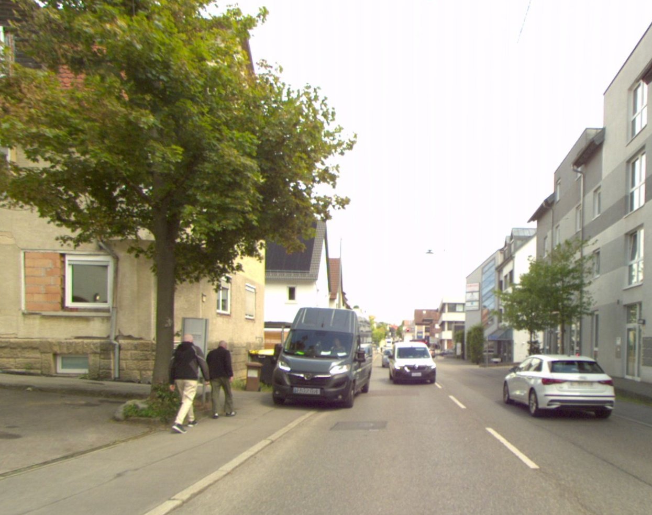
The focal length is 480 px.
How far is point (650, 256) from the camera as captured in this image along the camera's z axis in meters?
15.1

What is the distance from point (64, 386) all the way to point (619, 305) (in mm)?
19287

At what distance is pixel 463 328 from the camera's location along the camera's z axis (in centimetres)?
5858

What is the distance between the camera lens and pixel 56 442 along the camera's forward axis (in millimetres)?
8011

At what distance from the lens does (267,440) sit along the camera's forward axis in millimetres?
8500

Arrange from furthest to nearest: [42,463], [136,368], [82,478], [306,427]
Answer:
[136,368], [306,427], [42,463], [82,478]

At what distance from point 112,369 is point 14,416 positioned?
5417mm

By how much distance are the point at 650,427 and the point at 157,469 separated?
30.4ft

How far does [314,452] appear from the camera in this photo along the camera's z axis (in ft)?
24.7

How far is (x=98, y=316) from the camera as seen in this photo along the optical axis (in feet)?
50.9

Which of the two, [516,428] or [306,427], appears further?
[306,427]

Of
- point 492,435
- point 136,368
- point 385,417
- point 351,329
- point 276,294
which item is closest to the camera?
point 492,435

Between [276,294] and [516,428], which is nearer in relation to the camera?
[516,428]

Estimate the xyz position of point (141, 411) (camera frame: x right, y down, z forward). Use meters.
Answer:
(-3.34, 2.90, 9.34)

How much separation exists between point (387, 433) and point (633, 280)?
14.1 m

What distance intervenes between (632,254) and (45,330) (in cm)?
2023

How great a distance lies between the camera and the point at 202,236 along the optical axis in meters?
7.98

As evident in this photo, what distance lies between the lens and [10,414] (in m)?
10.1

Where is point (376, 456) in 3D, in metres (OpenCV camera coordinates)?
(0.79, 3.07, 7.04)

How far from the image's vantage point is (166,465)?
267 inches

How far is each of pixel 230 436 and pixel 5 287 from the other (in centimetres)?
1042

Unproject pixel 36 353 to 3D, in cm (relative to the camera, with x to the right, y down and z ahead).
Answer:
(-814, 295, 1558)

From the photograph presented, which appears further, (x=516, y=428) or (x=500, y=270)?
(x=500, y=270)
